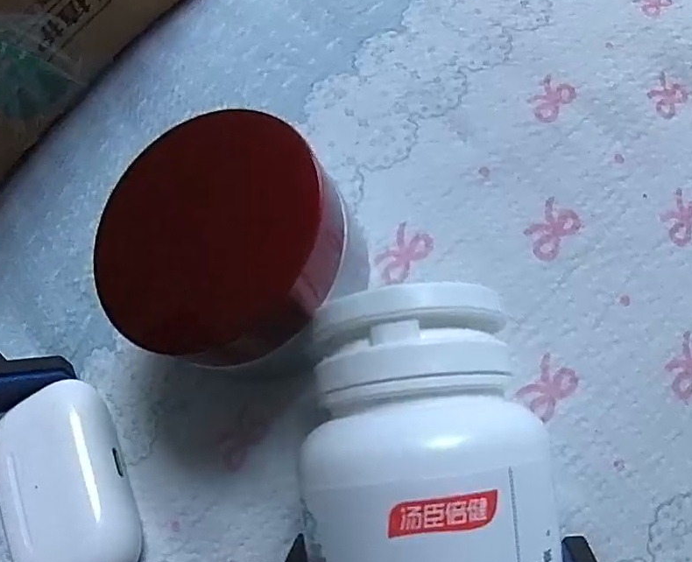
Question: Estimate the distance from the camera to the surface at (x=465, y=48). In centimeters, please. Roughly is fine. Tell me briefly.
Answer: Close to 14cm.

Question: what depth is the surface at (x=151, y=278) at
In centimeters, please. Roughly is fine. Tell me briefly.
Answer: 10cm from the camera.

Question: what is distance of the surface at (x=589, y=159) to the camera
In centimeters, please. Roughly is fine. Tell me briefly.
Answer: Around 13cm.

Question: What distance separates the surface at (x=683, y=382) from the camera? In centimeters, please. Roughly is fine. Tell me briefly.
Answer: Approximately 11cm.

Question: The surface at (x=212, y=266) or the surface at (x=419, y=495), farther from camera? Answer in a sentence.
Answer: The surface at (x=212, y=266) is deeper.

